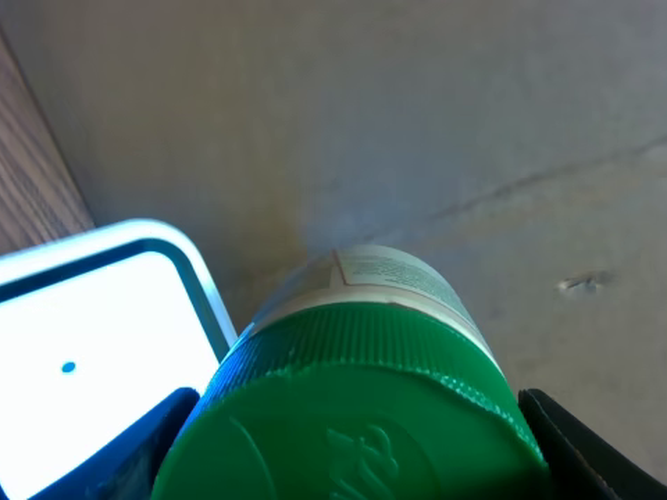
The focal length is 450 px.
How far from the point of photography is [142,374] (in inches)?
6.43

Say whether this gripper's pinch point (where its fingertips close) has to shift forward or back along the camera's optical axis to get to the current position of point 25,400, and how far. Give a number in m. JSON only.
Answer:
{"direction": "forward", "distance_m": 0.046}

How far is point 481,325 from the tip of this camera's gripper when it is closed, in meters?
0.116

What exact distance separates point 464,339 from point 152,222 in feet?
0.444

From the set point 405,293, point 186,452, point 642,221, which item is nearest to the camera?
point 186,452

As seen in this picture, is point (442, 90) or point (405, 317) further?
point (442, 90)

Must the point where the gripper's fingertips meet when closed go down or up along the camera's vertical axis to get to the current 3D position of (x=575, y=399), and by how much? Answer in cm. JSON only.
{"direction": "down", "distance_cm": 3.0}

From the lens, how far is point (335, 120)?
0.656ft

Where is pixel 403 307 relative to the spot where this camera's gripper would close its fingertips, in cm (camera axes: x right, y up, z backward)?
(0.5, 2.4, 1.4)

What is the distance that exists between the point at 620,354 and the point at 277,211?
0.539 ft

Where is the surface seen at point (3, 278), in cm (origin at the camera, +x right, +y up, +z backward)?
(-10.0, -0.9, -14.4)

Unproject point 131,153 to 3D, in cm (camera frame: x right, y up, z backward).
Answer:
(-11.0, 5.3, -25.6)

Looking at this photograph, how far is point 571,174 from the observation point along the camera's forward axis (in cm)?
16.4

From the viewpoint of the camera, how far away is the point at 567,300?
17.6 centimetres

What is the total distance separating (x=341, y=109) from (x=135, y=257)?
0.103 m

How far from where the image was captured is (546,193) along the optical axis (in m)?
0.170

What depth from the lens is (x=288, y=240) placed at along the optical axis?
0.742 ft

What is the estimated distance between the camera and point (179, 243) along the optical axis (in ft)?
0.591

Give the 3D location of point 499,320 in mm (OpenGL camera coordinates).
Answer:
(72, -30, -191)

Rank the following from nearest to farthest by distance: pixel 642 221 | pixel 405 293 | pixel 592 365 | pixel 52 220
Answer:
1. pixel 405 293
2. pixel 642 221
3. pixel 592 365
4. pixel 52 220

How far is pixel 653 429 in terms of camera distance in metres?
0.175

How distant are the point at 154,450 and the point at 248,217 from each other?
0.172 m

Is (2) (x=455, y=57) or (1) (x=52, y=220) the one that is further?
(1) (x=52, y=220)

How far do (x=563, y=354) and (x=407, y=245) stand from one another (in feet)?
0.265

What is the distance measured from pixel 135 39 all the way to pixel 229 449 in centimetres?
23.5

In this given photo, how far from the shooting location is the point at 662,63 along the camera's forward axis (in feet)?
0.469

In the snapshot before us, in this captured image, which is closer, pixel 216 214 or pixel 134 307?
pixel 134 307
